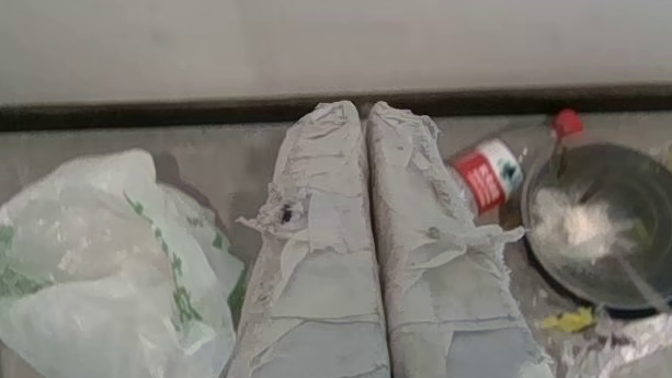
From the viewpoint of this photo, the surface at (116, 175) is 58.6 centimetres away.
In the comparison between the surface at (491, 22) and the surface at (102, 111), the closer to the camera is the surface at (491, 22).
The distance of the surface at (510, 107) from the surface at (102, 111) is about 45.0 centimetres.
